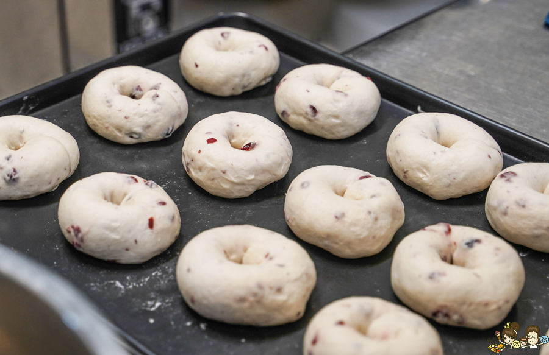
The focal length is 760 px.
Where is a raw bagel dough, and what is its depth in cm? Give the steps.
Position in the image: (246, 276)
Edge pixels: (177, 267), (314, 285)
Size in the image = sqrt((314 - 177)^2 + (285 - 267)^2) = 138 px
Actual size: about 9.8 cm
Distance = focal length * actual size / size in the image = 760 * 9.8 / 138 = 54.0 cm
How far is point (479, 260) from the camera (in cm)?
56.5
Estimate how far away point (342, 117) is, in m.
0.70
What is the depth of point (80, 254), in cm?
59.4
